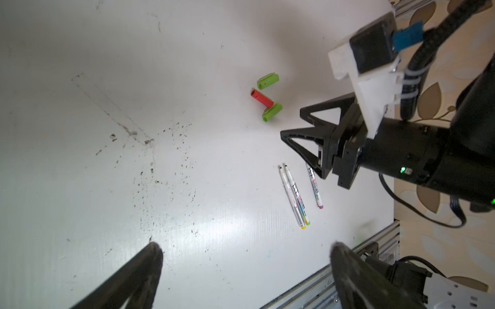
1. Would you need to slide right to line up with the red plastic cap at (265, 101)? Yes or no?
yes
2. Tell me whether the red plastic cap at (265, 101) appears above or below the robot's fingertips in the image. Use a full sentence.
In the image, the red plastic cap at (265, 101) is above the robot's fingertips.
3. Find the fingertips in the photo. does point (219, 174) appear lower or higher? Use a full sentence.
Point (219, 174) is higher in the photo.
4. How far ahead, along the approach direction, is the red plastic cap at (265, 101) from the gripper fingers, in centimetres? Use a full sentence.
Ignoring sideways offset, the red plastic cap at (265, 101) is ahead of the fingertips along the gripper's pointing direction by 21.8 centimeters.
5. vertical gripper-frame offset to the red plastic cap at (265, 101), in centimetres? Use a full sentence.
Viewed through the wrist-mounted camera, the red plastic cap at (265, 101) is displaced vertically from the gripper's boresight by 3.4 centimeters up.
